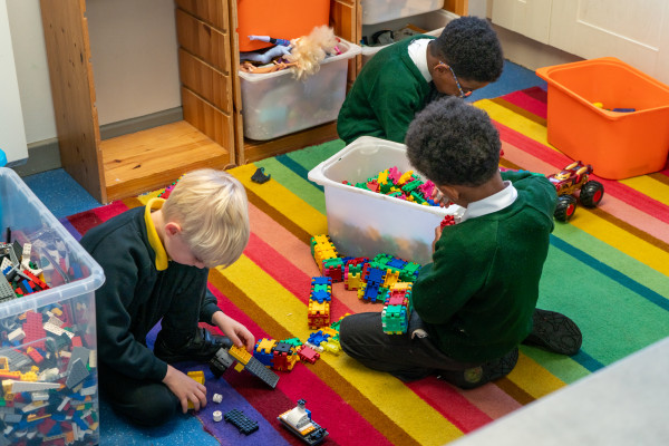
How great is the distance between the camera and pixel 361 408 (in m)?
1.73

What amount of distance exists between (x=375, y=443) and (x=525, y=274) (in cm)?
47

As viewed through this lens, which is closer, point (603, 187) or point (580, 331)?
point (580, 331)

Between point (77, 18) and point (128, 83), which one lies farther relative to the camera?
point (128, 83)

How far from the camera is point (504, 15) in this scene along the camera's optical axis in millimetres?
3301

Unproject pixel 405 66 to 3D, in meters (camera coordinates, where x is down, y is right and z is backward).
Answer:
(-0.44, 0.20, -2.22)

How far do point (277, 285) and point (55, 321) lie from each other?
30.7 inches

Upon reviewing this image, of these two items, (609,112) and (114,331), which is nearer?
(114,331)

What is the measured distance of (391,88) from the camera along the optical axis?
2.20 meters

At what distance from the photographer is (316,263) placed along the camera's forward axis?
2.21 metres

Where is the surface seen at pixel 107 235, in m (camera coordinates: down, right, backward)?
(0.03, -0.44, -1.53)

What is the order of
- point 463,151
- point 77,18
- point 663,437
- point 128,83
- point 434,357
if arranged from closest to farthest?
point 663,437 → point 463,151 → point 434,357 → point 77,18 → point 128,83

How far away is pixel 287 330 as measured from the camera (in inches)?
76.8

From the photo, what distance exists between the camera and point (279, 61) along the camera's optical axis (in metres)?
2.58

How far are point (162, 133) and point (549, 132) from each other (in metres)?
1.38

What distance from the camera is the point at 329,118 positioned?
110 inches

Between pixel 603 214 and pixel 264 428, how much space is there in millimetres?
1319

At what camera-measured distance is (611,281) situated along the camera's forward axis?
2.13m

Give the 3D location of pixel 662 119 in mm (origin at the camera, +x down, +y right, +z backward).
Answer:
(-331, 1054, -2516)

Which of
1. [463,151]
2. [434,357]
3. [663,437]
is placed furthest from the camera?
[434,357]

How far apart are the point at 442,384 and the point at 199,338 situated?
0.57 m

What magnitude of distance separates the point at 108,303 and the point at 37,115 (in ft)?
4.06

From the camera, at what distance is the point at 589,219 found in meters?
2.40
